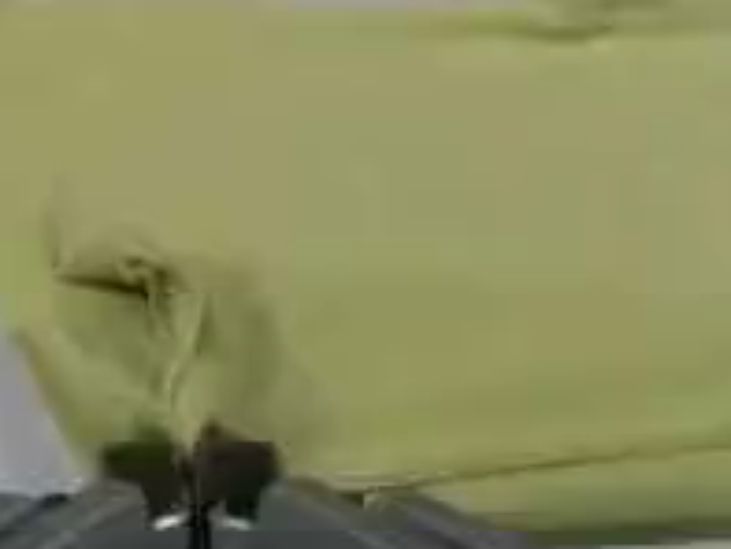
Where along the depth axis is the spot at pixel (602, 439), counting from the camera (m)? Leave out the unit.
0.266
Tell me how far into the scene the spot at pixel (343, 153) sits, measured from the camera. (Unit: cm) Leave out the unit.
36.2
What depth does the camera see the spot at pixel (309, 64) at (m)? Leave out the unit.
0.413
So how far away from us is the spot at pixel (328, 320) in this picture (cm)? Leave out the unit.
28.6
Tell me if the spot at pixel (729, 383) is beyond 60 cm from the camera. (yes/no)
No
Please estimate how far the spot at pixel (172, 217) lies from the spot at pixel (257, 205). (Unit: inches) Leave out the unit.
1.0
